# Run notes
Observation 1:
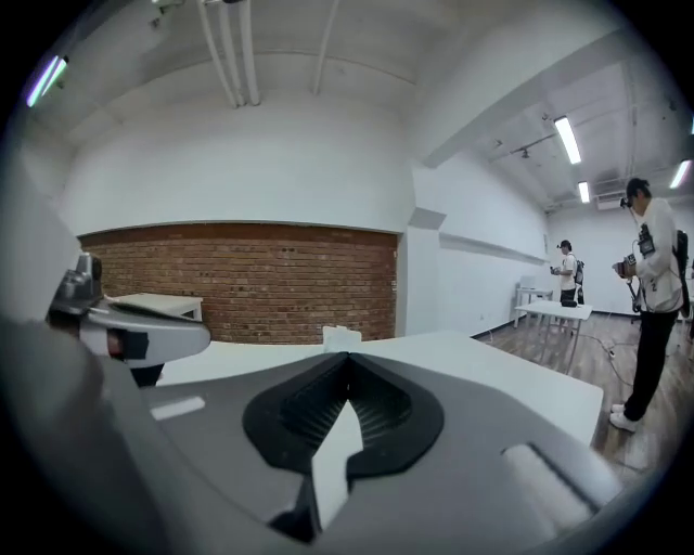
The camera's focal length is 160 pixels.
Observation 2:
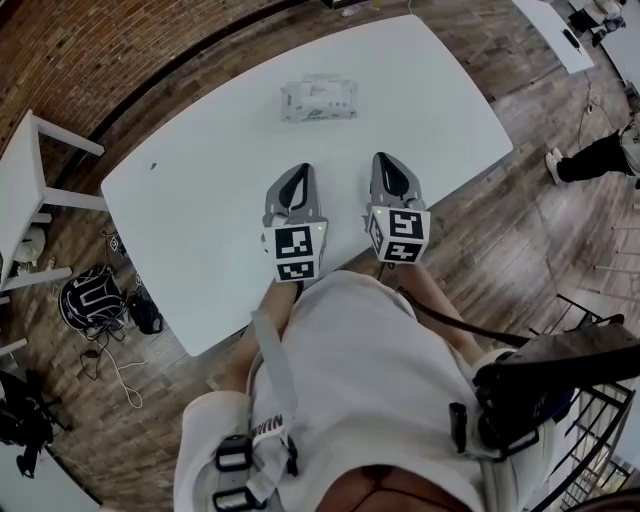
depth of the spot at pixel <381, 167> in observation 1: 5 feet
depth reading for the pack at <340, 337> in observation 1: 1 foot
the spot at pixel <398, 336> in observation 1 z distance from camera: 5 feet
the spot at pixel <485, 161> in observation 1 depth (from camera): 7 feet
